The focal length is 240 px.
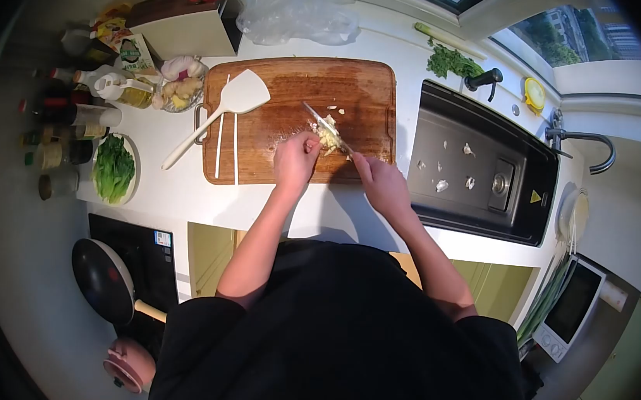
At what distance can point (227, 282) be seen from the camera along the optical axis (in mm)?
371

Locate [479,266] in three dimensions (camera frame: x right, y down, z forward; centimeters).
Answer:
(92.8, 36.4, 112.8)

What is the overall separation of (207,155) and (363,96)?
1.240 ft

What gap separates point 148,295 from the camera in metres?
0.638

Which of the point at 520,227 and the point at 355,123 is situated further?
the point at 520,227

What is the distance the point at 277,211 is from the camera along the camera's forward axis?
42.3cm

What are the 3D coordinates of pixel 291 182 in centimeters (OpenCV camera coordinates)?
(-5.3, -3.1, 43.0)

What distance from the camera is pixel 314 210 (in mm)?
568

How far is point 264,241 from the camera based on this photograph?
401 mm

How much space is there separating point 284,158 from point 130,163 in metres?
0.436

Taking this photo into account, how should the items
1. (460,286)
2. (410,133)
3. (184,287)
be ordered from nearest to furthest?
(460,286) < (410,133) < (184,287)

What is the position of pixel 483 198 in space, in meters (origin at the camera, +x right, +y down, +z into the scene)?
(0.672, -0.022, 0.822)

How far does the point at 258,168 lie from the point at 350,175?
207 millimetres

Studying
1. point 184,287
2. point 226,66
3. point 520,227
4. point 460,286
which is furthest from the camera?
point 520,227

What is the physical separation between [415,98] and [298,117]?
289mm

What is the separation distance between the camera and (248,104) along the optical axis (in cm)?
47.8

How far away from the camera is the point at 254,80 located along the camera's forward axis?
469 mm

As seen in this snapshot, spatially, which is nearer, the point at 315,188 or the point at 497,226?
the point at 315,188

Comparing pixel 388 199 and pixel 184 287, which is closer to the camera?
pixel 388 199

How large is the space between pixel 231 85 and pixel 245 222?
32.1 centimetres

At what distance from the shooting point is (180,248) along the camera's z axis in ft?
2.116

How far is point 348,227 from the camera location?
1.905 feet

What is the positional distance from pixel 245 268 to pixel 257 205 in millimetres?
193
